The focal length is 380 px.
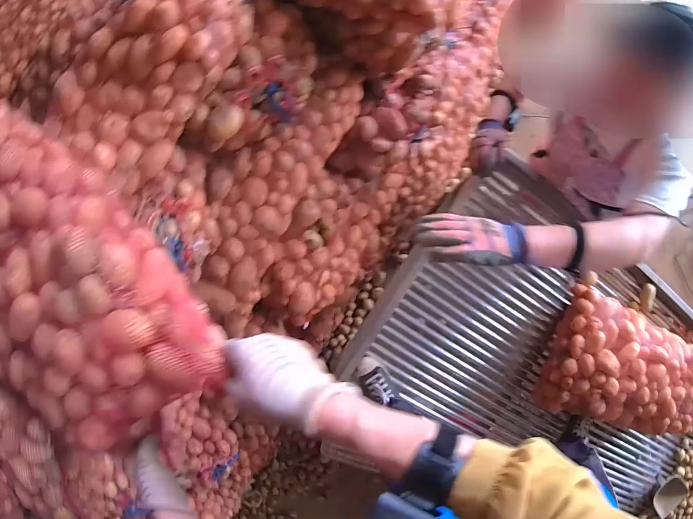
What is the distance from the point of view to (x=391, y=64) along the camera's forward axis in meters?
0.766

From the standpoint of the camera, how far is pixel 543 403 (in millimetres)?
944

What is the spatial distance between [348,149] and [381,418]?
2.593 feet

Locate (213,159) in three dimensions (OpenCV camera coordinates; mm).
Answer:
(-285, -202, 729)

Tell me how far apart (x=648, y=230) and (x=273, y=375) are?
1.979 ft

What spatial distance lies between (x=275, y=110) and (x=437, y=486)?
2.153 ft

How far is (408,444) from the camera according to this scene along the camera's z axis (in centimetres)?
25.4

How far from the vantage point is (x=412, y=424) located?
0.886 feet

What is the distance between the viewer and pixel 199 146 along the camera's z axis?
0.682 meters

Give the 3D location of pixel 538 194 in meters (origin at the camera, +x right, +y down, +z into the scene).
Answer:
(0.575, -0.205, 1.025)

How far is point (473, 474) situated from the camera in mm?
227

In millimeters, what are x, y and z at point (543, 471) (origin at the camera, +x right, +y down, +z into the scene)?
(136, 161, 218)

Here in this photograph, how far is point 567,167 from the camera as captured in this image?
2.637 feet

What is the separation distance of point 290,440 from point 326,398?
1.857m

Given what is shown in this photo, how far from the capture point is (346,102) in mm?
821

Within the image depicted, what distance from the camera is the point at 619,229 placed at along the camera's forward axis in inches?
18.80

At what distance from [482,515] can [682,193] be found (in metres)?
0.690
